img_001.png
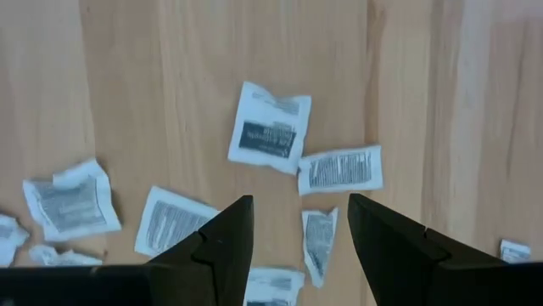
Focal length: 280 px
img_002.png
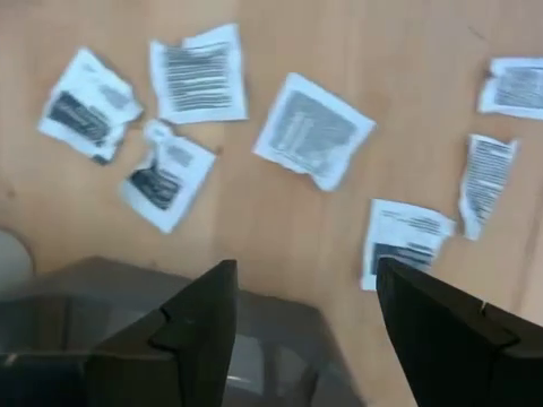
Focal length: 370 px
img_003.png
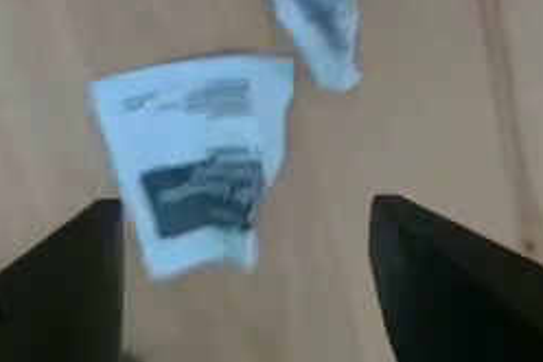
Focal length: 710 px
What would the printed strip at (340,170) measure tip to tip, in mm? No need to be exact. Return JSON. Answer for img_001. {"estimate_mm": 63}
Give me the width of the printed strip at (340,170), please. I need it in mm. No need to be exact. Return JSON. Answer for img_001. {"estimate_mm": 31}
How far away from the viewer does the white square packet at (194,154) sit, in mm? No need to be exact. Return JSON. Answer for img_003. {"estimate_mm": 181}
